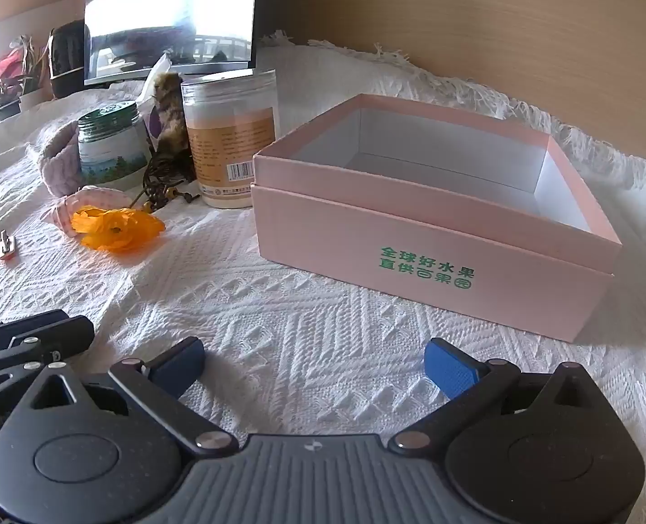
(1) Which is the far one, point column 155, row 67 or point column 141, row 311? Answer in a sentence.
Solution: Of point column 155, row 67 and point column 141, row 311, the one with the larger depth is point column 155, row 67.
(2) Which is the far one, point column 193, row 306 or point column 437, row 19? Answer in a sentence.
Solution: Of point column 193, row 306 and point column 437, row 19, the one with the larger depth is point column 437, row 19.
(3) Which is the far one, point column 136, row 67 or point column 555, row 347? Answer in a sentence.
Solution: Of point column 136, row 67 and point column 555, row 347, the one with the larger depth is point column 136, row 67.
